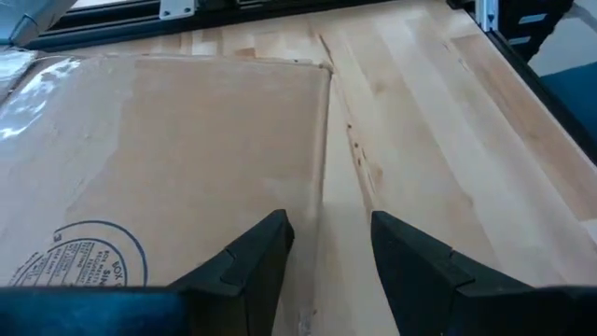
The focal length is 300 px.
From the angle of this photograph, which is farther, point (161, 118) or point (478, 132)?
point (478, 132)

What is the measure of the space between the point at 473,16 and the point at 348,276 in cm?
42.1

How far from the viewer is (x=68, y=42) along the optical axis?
42.9 cm

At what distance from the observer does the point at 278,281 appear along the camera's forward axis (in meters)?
0.086

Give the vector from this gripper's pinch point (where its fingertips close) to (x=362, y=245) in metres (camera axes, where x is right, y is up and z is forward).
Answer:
(0.045, -0.048, 0.161)

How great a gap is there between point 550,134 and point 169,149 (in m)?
0.382

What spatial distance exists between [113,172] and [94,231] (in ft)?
0.091

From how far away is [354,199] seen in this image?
11.56 inches

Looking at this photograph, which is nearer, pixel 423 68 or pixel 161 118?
pixel 161 118

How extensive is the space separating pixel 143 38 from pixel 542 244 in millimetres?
542

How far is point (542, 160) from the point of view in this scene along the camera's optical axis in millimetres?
308

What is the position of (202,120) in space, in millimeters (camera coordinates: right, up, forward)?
(-47, 24, 146)

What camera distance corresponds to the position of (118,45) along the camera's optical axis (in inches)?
17.00

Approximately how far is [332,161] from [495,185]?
0.162 meters

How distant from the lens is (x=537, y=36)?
0.562 meters

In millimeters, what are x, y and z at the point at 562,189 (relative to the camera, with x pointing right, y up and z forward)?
(254, -19, 290)

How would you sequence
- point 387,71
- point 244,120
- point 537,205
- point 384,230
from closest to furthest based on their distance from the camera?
point 384,230, point 244,120, point 537,205, point 387,71

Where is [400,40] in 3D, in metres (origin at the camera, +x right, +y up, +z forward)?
(0.138, 0.179, 0.414)

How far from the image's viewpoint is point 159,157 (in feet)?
0.449

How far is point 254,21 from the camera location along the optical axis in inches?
17.73

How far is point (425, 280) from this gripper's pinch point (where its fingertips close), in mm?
46

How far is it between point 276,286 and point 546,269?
279mm

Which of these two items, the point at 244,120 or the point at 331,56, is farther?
the point at 331,56

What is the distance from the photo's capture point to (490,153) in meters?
0.314

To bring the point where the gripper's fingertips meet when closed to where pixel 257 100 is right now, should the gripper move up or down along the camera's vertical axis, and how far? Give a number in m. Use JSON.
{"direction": "up", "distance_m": 0.054}

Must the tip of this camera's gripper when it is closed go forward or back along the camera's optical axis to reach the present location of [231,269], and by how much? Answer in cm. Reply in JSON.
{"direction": "back", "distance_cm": 4.7}

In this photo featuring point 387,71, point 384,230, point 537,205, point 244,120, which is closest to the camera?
point 384,230
